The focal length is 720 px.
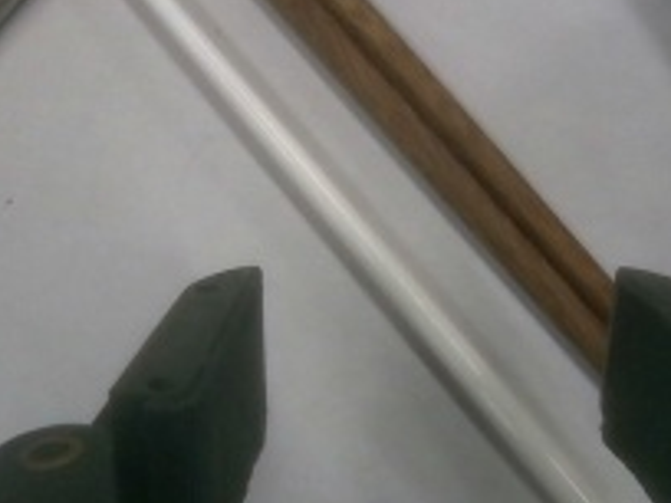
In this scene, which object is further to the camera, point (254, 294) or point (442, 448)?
point (442, 448)

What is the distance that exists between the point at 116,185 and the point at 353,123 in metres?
0.05

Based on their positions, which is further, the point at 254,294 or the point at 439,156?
the point at 439,156

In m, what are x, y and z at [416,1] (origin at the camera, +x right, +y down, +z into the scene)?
(0.017, -0.051, 0.146)

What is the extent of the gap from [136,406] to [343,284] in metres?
0.07

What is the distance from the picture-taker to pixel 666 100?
0.462ft

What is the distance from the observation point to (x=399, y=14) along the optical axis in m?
0.15

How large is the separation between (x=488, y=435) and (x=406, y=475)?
0.056ft

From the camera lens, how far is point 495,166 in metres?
0.14

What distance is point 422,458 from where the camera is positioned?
0.13 metres

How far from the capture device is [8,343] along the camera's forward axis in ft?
0.45

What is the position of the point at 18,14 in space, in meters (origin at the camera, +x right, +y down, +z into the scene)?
(-0.063, -0.047, 0.148)

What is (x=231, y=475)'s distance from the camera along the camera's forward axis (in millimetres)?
79

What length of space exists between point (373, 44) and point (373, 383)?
0.213 feet

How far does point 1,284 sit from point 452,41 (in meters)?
0.10

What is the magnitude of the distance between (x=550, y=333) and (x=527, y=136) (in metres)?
0.04

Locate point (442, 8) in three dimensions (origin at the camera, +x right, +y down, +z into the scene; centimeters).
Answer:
(2.2, -4.9, 14.6)

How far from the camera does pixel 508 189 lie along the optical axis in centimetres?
13.4

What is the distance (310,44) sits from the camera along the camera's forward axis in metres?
0.14

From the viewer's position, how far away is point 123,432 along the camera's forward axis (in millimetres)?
68
